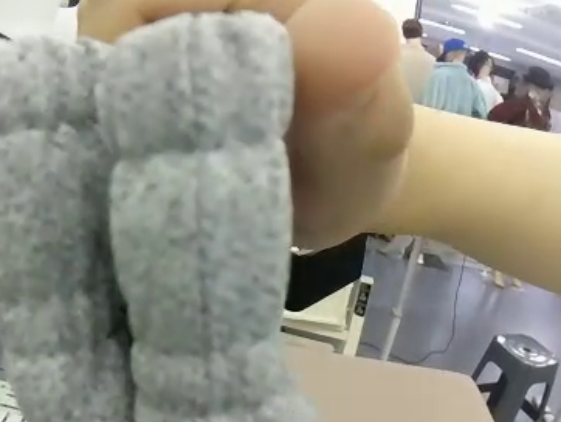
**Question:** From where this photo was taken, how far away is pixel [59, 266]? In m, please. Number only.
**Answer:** 0.061

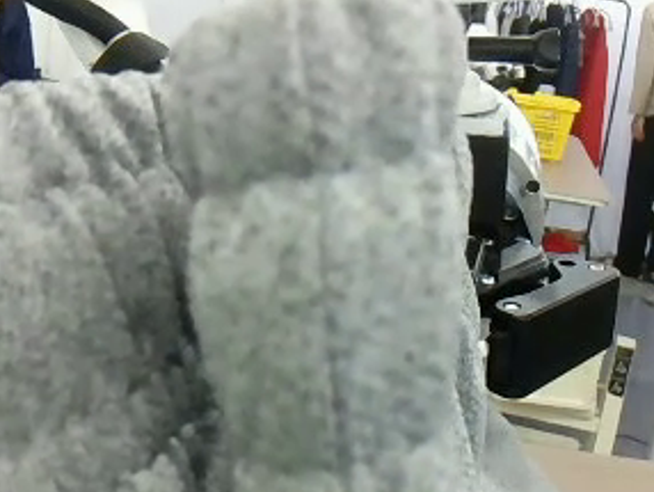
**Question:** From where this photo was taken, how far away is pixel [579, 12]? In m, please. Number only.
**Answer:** 3.862

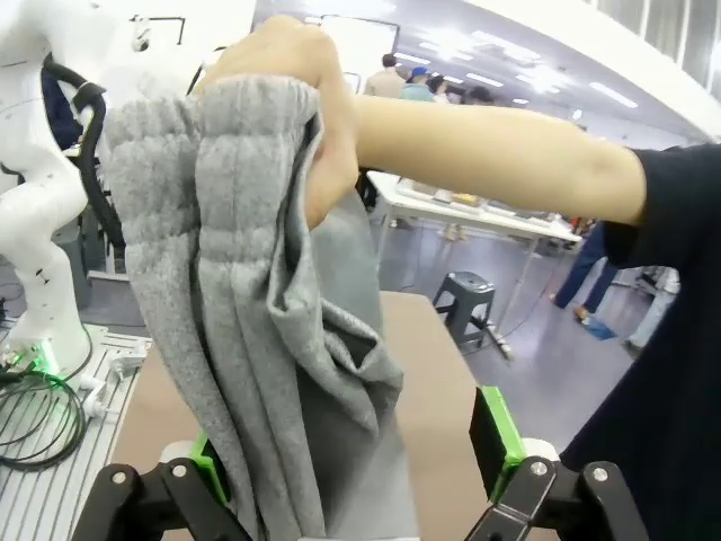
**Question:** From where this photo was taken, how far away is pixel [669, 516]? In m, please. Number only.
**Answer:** 0.307

